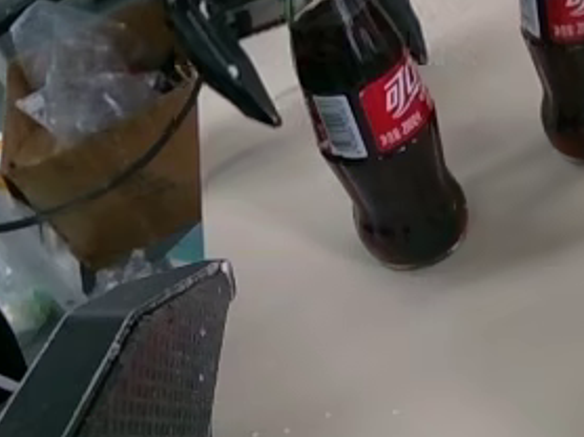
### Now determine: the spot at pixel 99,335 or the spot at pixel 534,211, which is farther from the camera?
spot at pixel 534,211

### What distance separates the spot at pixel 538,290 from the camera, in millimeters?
356

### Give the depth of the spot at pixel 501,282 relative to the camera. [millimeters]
367

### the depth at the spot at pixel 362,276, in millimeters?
404

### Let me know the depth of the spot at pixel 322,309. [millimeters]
397

